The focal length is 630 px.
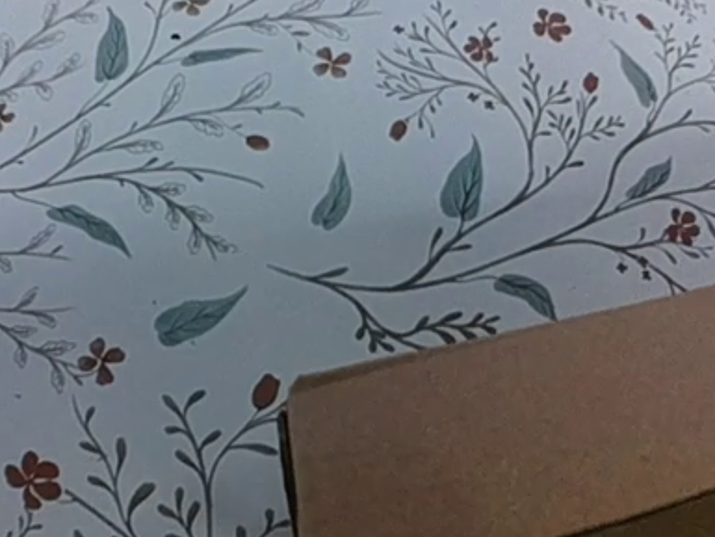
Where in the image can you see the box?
[602,404]

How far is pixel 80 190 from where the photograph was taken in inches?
8.06

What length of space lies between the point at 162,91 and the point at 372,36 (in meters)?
0.082

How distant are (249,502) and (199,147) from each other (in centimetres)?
12.0

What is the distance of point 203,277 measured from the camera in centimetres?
20.1

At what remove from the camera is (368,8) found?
9.17 inches

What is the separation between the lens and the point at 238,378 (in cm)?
19.4

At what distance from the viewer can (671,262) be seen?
0.712ft

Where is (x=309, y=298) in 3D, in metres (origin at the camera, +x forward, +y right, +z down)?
(0.203, -0.015, 0.010)

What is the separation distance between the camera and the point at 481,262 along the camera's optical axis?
210 millimetres

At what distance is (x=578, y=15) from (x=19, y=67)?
0.229 metres

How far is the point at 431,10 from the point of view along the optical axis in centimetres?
23.5

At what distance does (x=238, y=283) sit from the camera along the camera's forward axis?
0.202m

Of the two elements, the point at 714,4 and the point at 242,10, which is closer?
the point at 242,10

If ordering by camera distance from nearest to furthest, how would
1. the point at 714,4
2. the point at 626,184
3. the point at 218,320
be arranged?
the point at 218,320 < the point at 626,184 < the point at 714,4

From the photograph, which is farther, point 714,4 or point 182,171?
point 714,4

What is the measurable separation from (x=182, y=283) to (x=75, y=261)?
39mm

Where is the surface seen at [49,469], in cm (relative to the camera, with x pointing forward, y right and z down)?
(18.1, -9.8, 6.6)
